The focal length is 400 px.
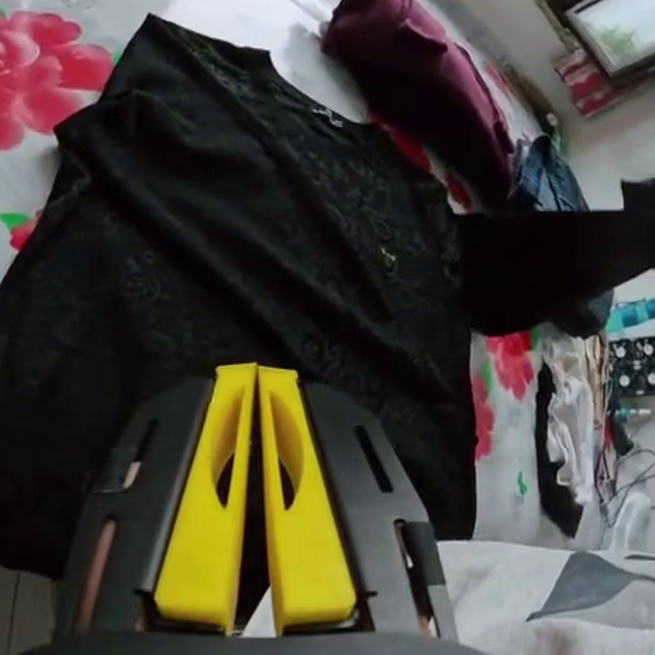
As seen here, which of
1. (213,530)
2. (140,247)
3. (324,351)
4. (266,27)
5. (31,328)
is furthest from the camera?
(266,27)

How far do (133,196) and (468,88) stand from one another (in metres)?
0.603

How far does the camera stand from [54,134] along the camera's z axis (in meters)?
0.257

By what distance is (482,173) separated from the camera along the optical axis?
2.406 ft

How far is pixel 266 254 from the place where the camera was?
0.349 meters

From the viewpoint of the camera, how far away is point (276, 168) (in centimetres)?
39.7

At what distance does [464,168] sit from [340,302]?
51.5 centimetres

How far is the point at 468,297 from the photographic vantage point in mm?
586

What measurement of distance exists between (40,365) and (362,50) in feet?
2.081

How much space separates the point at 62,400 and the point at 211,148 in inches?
9.98

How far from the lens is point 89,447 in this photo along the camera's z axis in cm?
21.5

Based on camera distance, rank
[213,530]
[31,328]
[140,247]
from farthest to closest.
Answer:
[140,247] > [31,328] > [213,530]

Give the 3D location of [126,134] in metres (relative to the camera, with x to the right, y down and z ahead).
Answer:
(-0.157, -0.162, 0.276)

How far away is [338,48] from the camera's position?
56.7cm

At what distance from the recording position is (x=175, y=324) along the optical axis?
0.280 metres

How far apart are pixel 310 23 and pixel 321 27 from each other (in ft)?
0.094

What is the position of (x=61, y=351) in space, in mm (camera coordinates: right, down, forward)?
(-171, 12, 219)

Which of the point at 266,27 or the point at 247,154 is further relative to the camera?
the point at 266,27

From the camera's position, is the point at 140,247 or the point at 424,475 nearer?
the point at 140,247

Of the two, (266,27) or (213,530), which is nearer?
(213,530)

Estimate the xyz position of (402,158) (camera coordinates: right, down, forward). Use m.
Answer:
(0.118, -0.257, 0.580)

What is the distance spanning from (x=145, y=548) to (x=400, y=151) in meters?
0.626

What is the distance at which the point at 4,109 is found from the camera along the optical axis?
232 mm
